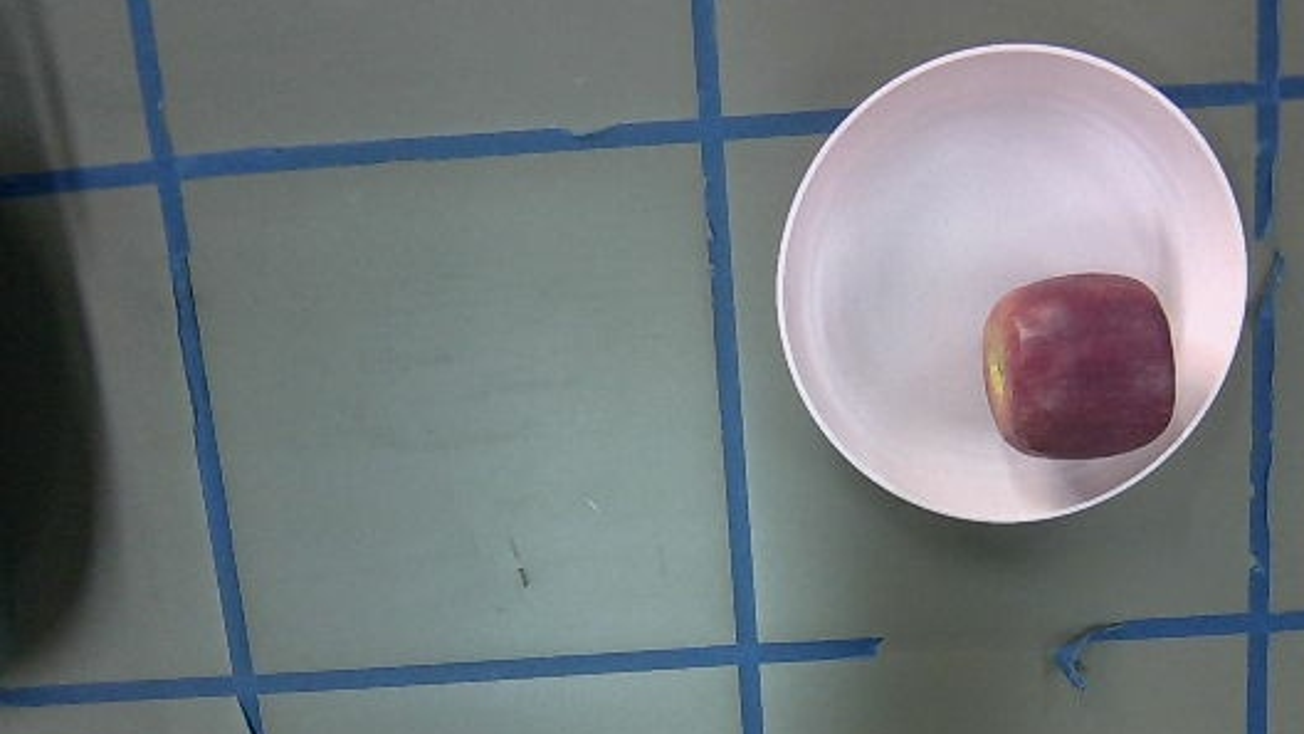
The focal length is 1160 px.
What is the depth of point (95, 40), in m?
0.489
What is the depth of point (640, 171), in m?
0.499
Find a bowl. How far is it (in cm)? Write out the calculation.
Position in the image: (1006, 164)
Opposite edges: (1012, 45), (1012, 520)
Apparent size = 520 − 45 = 475 px
Real size ≈ 19.6 cm
Depth = focal length × real size ÷ apparent size = 1160 × 19.6 ÷ 475 = 47.9 cm
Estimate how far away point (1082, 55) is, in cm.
46.4
